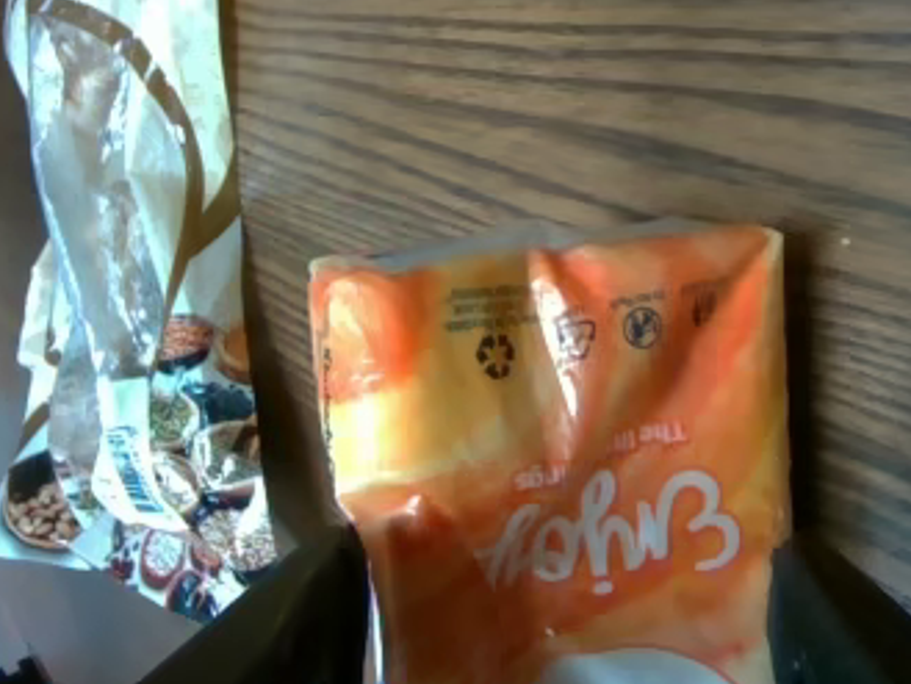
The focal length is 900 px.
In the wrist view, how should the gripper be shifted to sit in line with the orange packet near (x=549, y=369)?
Left by 0.3cm, up by 2.0cm
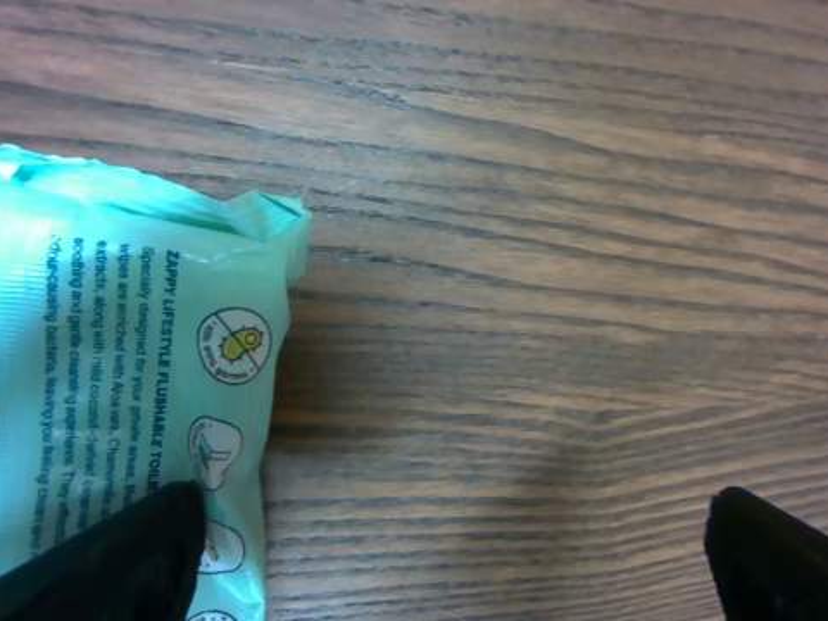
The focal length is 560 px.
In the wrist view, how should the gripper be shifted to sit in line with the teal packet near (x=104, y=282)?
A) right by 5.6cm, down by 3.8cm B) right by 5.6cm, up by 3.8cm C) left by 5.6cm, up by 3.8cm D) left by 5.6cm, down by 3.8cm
C
